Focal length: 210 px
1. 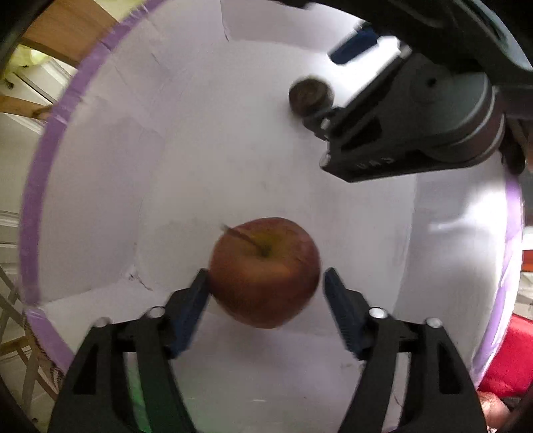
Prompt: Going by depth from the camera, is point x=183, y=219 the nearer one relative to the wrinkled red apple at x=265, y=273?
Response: no

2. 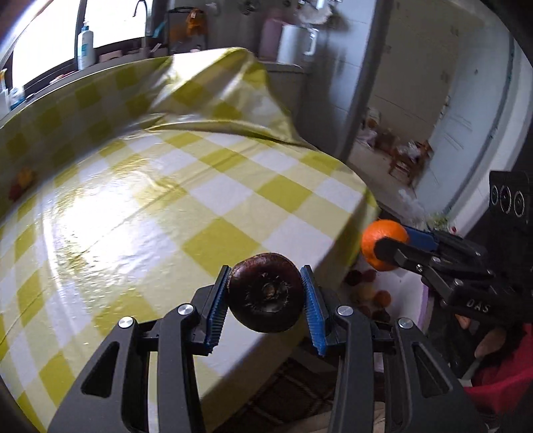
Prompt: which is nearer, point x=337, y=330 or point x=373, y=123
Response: point x=337, y=330

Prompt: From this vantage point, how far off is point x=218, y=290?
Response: ~3.6 in

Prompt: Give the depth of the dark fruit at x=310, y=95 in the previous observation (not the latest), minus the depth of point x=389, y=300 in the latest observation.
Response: -10.0 in

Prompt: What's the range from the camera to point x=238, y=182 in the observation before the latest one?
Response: ~5.9 in

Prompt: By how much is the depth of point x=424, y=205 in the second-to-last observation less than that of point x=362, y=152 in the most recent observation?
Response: 79.7 in

